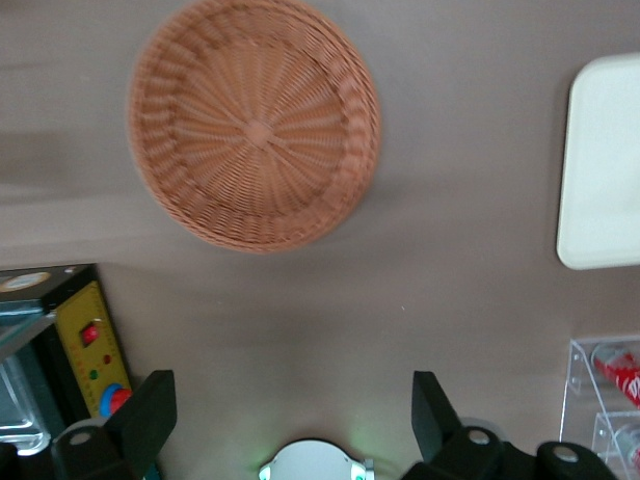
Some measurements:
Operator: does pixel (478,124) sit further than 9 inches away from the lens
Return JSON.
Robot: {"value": true}
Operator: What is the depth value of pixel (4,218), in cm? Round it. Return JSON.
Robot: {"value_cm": 58}
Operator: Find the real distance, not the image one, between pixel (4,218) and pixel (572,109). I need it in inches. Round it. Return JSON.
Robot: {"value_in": 31}
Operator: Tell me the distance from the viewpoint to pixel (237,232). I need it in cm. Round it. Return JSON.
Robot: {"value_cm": 52}
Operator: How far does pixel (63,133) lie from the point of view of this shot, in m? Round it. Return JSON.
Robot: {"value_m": 0.54}
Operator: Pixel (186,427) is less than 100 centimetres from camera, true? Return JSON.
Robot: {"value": true}
